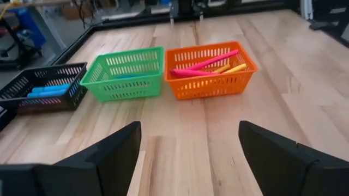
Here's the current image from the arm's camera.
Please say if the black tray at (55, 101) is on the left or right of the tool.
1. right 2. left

2

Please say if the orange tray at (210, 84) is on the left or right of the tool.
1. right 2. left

1

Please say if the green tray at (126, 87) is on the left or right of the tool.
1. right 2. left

2

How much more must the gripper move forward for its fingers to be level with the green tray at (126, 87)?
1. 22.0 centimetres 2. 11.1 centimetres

1

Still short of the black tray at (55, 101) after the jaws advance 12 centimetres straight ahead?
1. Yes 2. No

1

